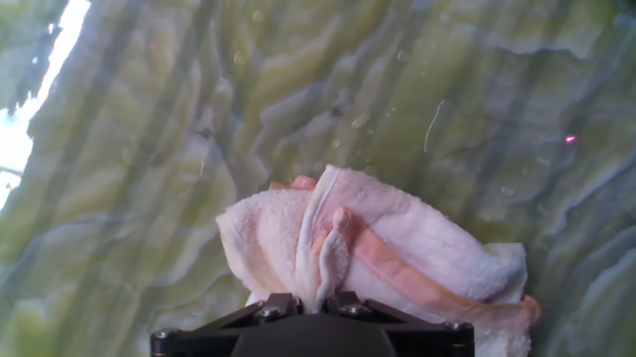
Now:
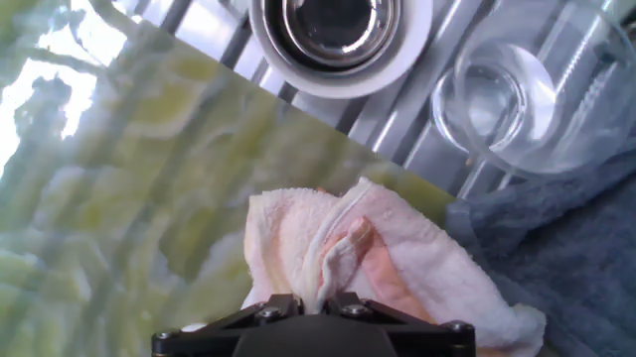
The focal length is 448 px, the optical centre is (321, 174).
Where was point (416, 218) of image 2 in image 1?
moved
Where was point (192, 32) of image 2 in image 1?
out of view
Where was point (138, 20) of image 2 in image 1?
out of view
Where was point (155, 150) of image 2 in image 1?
out of view
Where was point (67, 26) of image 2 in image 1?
out of view
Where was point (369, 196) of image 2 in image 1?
moved
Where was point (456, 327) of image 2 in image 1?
on the gripper
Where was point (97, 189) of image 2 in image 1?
out of view
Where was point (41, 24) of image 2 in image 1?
out of view
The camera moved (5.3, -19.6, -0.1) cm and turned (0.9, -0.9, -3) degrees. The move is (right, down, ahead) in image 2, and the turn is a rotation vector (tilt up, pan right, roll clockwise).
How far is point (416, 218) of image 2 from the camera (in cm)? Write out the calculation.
In image 1: it moved, so can't triangulate
Depth by eye ≈ 19.9 cm
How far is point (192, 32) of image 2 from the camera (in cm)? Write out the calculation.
In image 1: out of view, so can't triangulate
Depth by eye ≈ 26.8 cm
